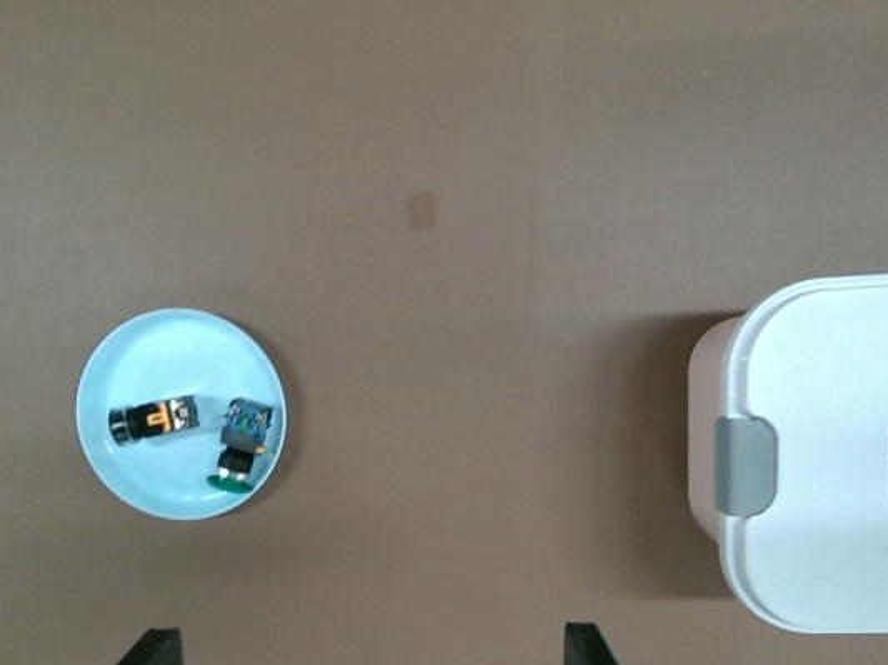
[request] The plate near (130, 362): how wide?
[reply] 187 millimeters
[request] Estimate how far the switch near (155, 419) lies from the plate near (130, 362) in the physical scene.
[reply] 61 millimeters
